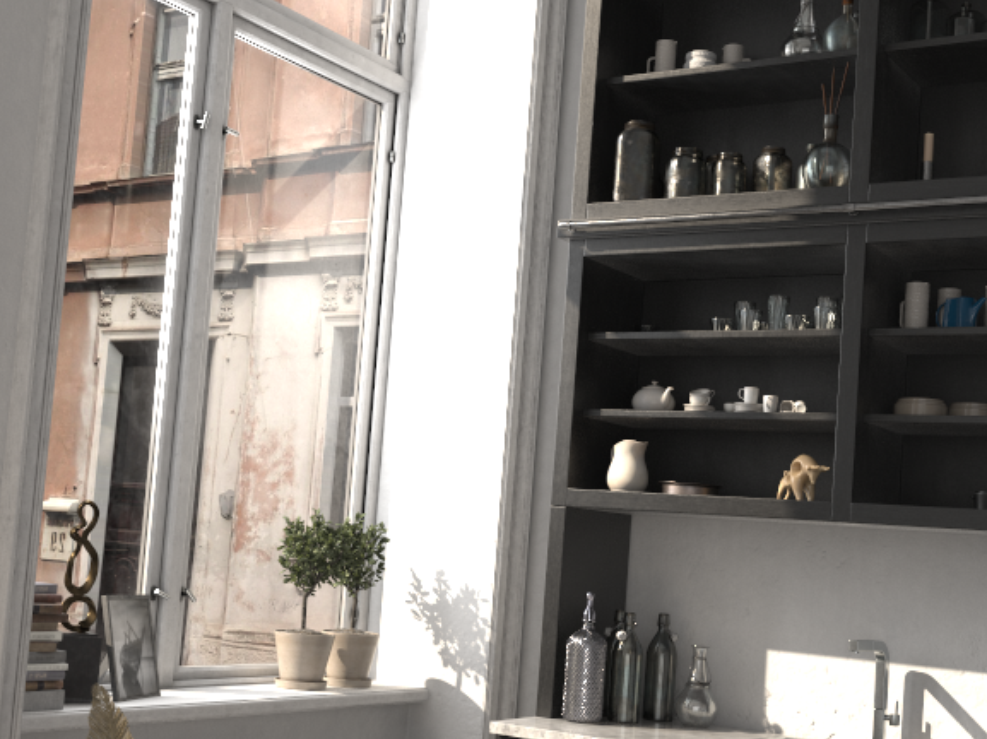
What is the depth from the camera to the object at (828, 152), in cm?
395.0
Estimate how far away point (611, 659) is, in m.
4.273
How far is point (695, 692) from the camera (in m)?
4.157
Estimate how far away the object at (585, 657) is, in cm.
413.3
